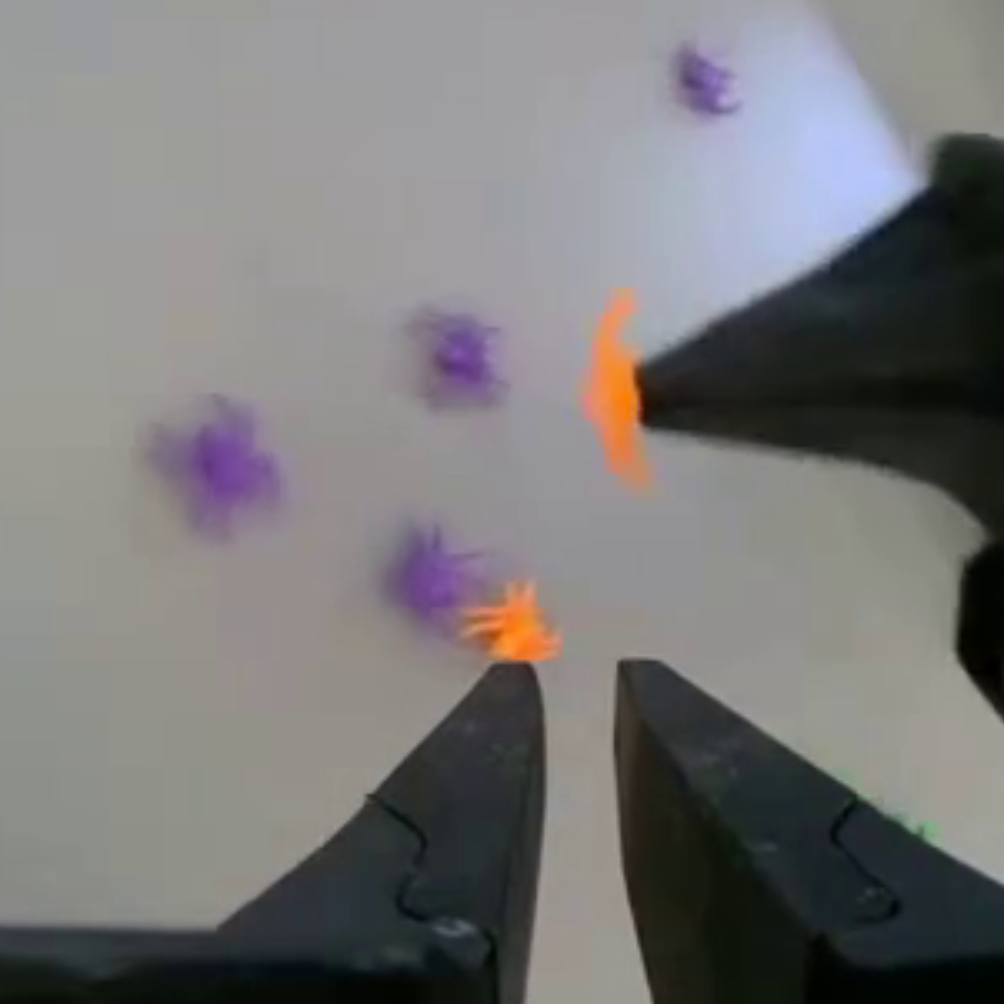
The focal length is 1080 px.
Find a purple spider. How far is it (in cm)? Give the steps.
Pixel: (218, 465)
Edge pixels: (196, 425), (248, 511)
Size in pixels = √((248 − 196)² + (511 − 425)²) = 100 px
Physical size ≈ 2.3 cm
Distance from the camera = focal length × physical size / size in pixels = 1080 × 2.3 / 100 = 24.8 cm
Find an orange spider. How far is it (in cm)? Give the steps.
Pixel: (625, 461)
Edge pixels: (605, 313), (620, 479)
Size in pixels = √((620 − 605)² + (479 − 313)²) = 167 px
Physical size ≈ 5.3 cm
Distance from the camera = focal length × physical size / size in pixels = 1080 × 5.3 / 167 = 34.3 cm
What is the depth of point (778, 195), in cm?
40.7
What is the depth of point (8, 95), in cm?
23.7
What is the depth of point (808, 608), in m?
0.374
